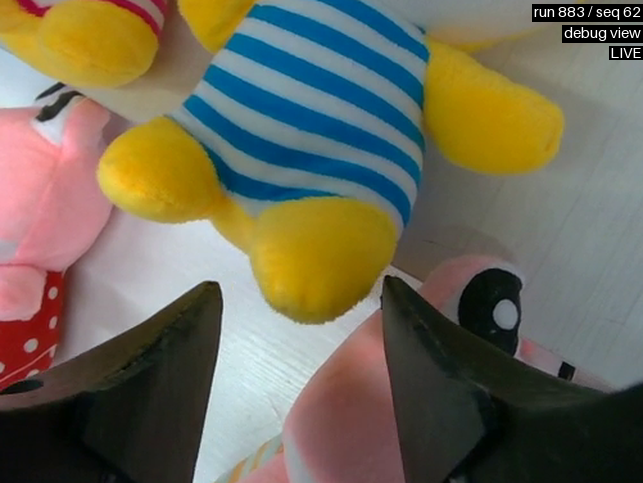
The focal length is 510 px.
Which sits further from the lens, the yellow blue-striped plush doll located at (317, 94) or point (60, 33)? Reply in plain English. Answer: Of point (60, 33) and the yellow blue-striped plush doll located at (317, 94), the one with the larger depth is point (60, 33).
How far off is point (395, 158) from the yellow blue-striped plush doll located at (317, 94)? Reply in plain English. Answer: The distance from the yellow blue-striped plush doll located at (317, 94) to point (395, 158) is 1.1 in.
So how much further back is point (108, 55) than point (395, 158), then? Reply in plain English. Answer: The distance from the camera to point (108, 55) exceeds that to point (395, 158) by 2.0 in.
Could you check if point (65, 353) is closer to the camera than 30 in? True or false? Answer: True
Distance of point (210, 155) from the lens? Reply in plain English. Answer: The camera sees point (210, 155) at a depth of 5.4 in.
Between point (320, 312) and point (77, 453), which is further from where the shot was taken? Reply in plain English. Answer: Out of point (77, 453) and point (320, 312), the one further from the camera is point (320, 312).
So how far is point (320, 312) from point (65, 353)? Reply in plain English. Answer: Straight-line distance, point (320, 312) to point (65, 353): 10.4 in.
